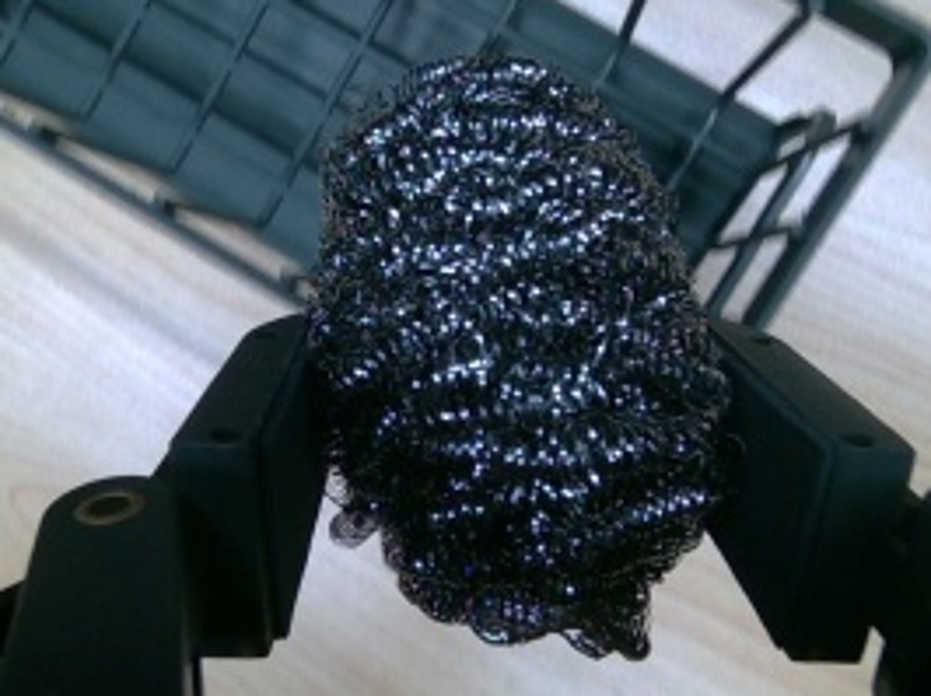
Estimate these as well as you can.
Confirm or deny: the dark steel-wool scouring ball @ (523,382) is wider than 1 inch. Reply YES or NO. YES
